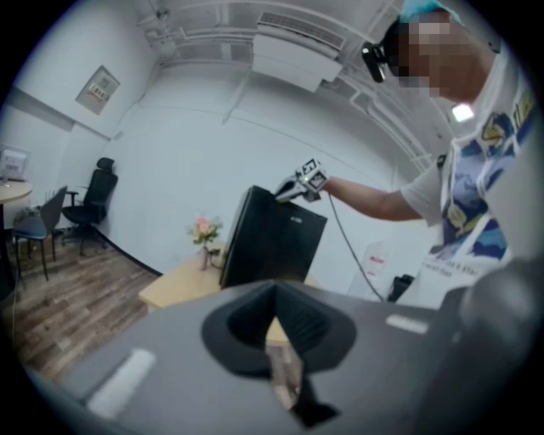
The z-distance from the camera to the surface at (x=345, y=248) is 1.5 meters.
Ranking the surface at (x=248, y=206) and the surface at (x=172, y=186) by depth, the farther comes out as the surface at (x=172, y=186).
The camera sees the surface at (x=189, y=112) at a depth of 1.2 meters.
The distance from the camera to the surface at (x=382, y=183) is 1.6 meters.
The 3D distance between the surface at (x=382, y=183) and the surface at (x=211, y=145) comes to 2.4 meters.
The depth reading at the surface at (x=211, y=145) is 1.3 meters.
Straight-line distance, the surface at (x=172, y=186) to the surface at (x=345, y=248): 2.2 meters.
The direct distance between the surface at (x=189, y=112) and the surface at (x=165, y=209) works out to 1.3 meters.
